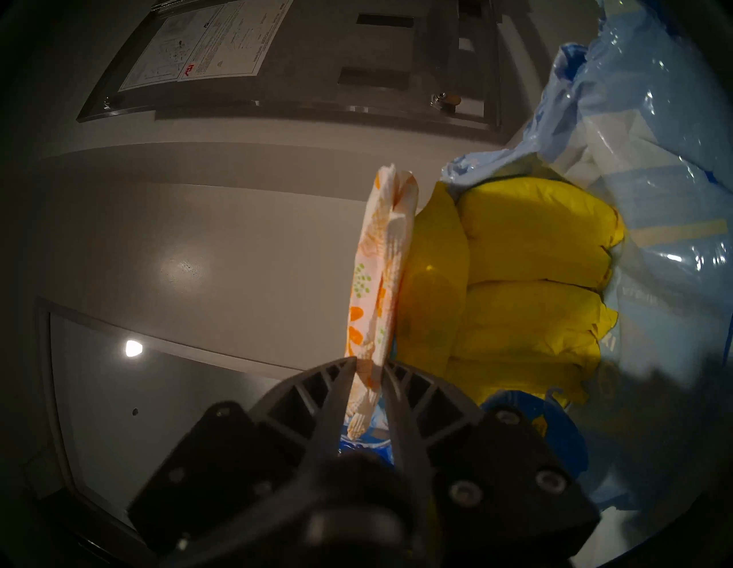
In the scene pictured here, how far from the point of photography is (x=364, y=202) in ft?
2.235

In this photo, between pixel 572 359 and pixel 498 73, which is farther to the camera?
pixel 498 73

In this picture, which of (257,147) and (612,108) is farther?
(257,147)

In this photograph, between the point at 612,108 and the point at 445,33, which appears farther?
the point at 445,33

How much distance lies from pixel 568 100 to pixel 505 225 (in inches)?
2.15

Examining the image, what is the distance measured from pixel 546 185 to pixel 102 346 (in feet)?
8.650

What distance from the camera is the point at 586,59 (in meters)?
0.071

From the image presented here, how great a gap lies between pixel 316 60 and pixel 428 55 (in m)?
0.148

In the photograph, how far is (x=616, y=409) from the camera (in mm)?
106

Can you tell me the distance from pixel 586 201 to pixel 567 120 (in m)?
0.044

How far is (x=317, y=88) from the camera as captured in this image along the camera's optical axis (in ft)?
1.057

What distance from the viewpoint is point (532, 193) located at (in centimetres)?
11.9

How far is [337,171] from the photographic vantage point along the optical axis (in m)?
0.497

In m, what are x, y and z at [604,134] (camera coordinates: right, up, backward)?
(0.084, 0.053, -0.081)

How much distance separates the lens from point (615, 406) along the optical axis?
107mm

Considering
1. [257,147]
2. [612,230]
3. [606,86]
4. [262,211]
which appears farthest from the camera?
[262,211]

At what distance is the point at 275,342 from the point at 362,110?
57.1 centimetres

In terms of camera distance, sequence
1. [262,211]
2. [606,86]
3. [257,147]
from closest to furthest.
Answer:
[606,86]
[257,147]
[262,211]

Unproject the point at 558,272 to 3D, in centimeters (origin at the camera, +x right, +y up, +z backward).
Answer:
(8.8, 0.6, -11.9)

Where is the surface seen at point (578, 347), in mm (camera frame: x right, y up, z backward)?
(101, -30, -121)

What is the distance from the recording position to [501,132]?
0.386 meters

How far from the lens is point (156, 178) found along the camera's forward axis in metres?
0.679

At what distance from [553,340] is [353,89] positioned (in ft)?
1.140
